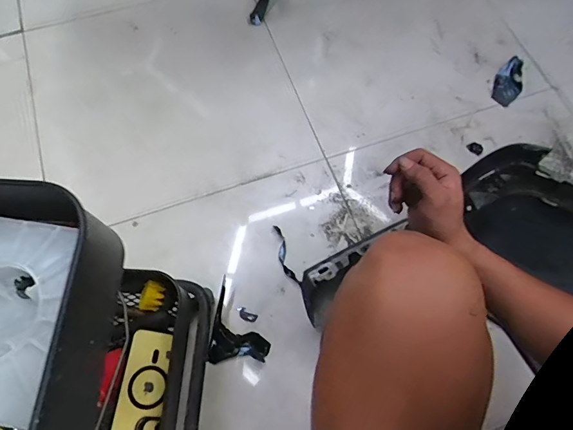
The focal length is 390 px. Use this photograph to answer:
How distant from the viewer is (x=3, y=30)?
1014 mm

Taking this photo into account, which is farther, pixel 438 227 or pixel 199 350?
pixel 199 350

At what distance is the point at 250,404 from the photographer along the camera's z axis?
697 mm

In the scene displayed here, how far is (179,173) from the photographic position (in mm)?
856

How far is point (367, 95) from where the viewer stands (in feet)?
3.03

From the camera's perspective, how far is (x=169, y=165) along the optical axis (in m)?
0.86

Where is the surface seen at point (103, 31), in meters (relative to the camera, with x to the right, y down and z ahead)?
(-0.486, -0.490, 1.038)

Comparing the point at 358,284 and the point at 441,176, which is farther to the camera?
the point at 441,176

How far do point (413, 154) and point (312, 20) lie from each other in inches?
30.46

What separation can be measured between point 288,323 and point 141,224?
0.37 metres

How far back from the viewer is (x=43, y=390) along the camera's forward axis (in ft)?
0.80

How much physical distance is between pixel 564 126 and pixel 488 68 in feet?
0.78

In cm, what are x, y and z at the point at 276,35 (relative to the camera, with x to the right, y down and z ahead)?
(-2.9, -51.9, 112.7)

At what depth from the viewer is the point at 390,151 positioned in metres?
0.91

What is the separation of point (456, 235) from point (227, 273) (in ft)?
1.57

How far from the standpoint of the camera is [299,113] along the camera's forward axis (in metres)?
0.93

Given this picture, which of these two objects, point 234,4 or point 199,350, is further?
point 234,4

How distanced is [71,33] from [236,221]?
2.267 ft

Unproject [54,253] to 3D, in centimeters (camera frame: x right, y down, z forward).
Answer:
(-19.5, 3.3, 32.8)

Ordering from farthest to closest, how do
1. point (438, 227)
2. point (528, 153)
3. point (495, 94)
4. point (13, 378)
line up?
point (495, 94)
point (528, 153)
point (438, 227)
point (13, 378)

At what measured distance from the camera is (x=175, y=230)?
0.84 m

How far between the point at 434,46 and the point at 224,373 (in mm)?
912

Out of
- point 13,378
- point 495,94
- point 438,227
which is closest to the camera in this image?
point 13,378
